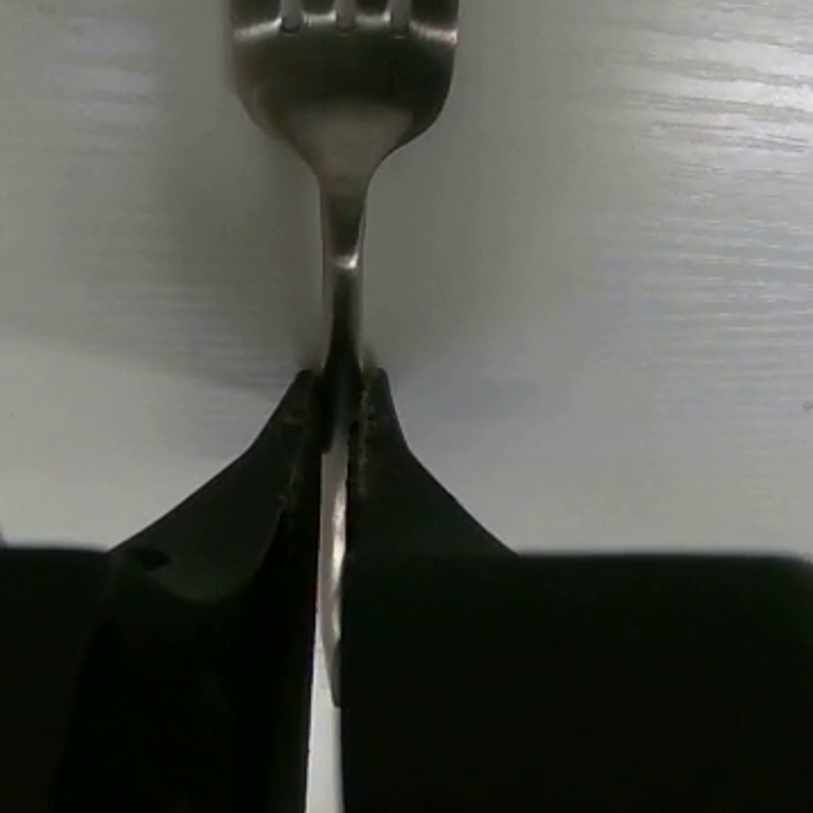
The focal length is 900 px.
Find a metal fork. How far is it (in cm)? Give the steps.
Pixel: (344, 85)
Edges: (237, 81), (448, 81)
Size in the image = 448 - 237 = 211 px
Real size ≈ 2.4 cm
Depth = focal length × real size / size in the image = 900 × 2.4 / 211 = 10.2 cm
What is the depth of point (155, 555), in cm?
7.5
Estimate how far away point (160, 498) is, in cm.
16.5
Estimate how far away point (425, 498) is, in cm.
9.2
